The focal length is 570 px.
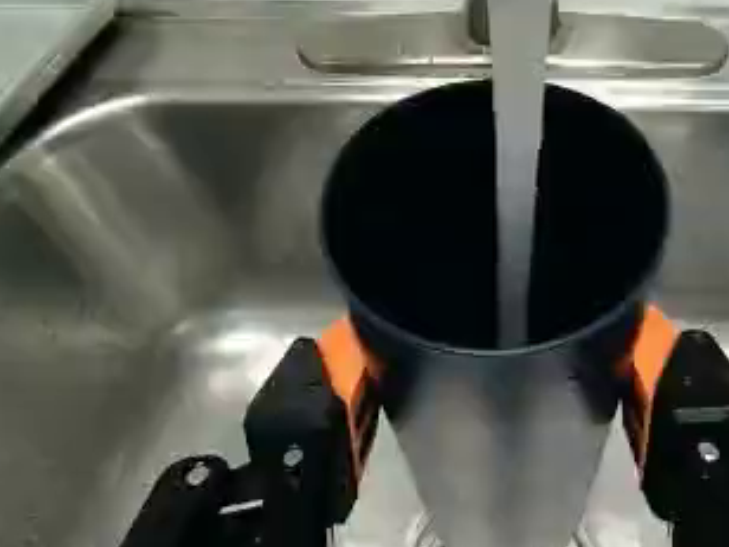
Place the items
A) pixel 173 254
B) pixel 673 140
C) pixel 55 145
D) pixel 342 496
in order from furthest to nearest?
1. pixel 173 254
2. pixel 55 145
3. pixel 673 140
4. pixel 342 496

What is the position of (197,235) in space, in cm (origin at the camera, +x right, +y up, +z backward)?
(-11.0, 2.8, -42.5)

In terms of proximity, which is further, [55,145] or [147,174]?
[147,174]

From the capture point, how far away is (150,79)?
1.205 feet

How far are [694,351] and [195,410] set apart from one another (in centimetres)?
38.7

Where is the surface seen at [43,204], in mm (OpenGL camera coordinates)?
(-171, 40, -356)

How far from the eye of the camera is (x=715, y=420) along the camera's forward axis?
4.45 inches

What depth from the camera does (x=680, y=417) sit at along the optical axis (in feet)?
0.376

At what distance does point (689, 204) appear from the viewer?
1.060 ft

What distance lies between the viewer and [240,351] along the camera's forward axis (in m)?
0.466

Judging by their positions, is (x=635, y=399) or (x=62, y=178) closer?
(x=635, y=399)

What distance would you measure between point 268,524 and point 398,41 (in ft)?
0.959

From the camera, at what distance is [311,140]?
1.161ft

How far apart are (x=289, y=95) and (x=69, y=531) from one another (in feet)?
0.939

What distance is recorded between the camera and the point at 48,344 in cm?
37.1

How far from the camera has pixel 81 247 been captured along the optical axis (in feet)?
1.253

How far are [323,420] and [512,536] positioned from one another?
0.252 feet
